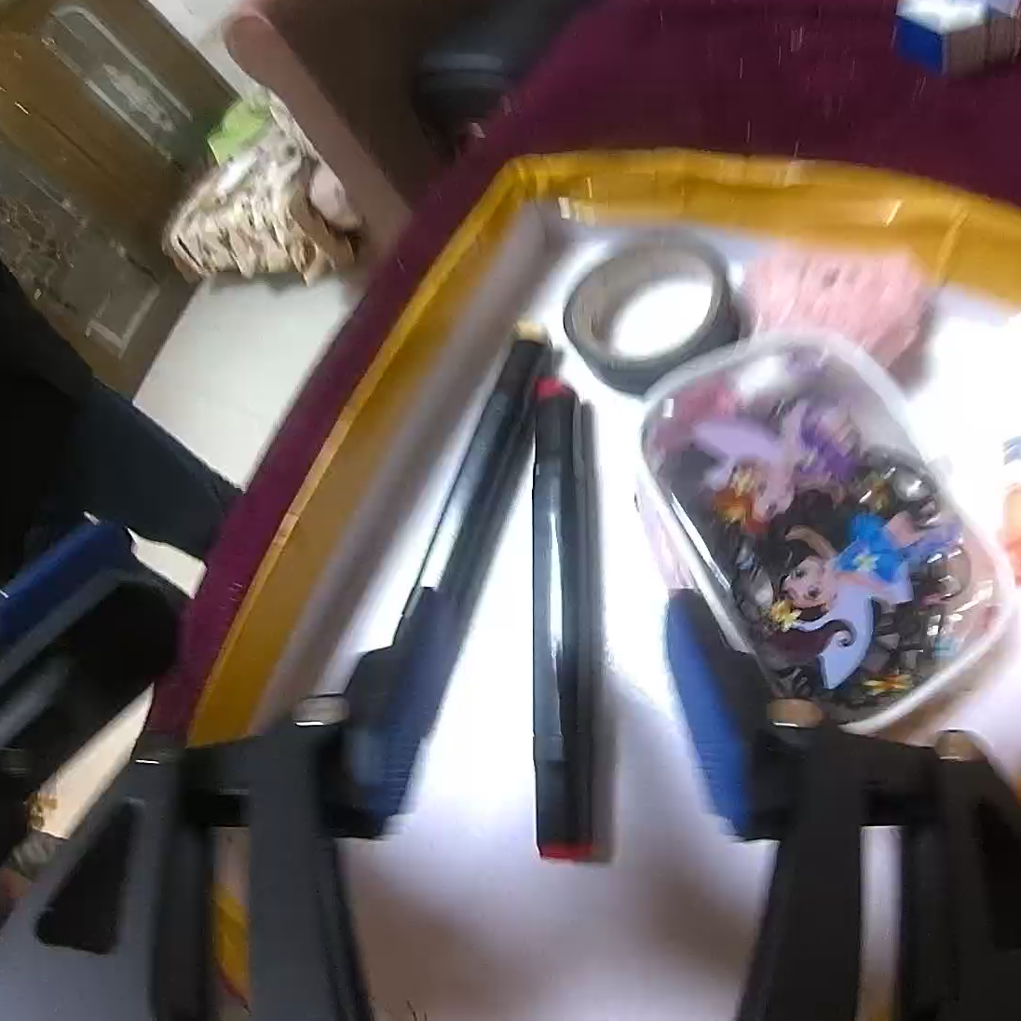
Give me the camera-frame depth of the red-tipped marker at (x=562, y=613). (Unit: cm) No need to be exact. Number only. 15
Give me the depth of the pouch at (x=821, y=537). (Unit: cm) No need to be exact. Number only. 11
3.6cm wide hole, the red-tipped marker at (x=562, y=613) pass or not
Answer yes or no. Yes.
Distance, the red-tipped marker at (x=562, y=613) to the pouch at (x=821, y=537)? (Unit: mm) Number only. 73
